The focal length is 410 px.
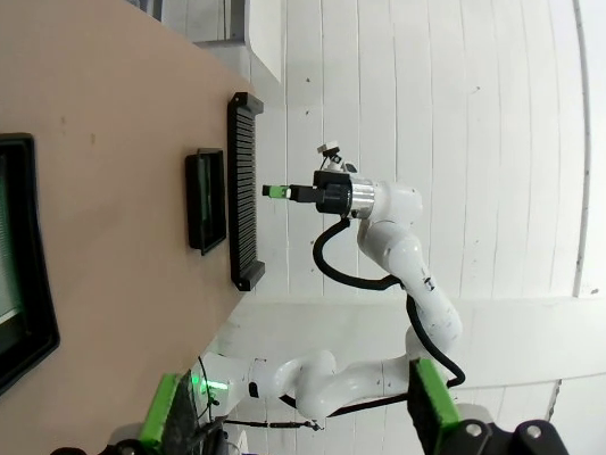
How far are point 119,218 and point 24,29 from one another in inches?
10.42

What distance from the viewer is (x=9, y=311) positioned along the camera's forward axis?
28.3cm

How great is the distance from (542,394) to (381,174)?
1.68 metres

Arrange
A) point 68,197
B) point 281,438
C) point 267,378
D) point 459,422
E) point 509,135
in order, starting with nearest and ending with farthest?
point 459,422 < point 68,197 < point 267,378 < point 509,135 < point 281,438

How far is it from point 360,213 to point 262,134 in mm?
1360

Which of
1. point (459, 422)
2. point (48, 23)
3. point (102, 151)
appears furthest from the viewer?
point (102, 151)

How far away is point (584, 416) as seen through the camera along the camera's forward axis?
207.9 cm

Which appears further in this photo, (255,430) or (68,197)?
(255,430)

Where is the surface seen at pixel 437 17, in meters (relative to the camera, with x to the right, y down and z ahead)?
(0.682, -1.089, 1.857)

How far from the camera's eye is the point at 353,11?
1911 mm

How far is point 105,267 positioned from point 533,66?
2.20 meters

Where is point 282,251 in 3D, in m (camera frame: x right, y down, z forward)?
(-0.108, 0.128, 2.169)

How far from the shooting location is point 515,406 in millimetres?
2116

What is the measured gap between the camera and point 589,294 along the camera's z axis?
6.431ft

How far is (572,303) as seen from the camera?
1.98 meters

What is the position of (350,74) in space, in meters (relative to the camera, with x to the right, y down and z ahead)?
(0.237, -0.771, 1.969)

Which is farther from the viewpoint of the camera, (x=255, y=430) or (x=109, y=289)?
(x=255, y=430)

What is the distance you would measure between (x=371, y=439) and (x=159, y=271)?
7.220ft

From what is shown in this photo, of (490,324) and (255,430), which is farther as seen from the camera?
(255,430)

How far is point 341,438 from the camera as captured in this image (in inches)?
91.07

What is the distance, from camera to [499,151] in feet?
6.29

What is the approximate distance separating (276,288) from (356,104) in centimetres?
105.3

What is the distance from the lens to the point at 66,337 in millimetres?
364
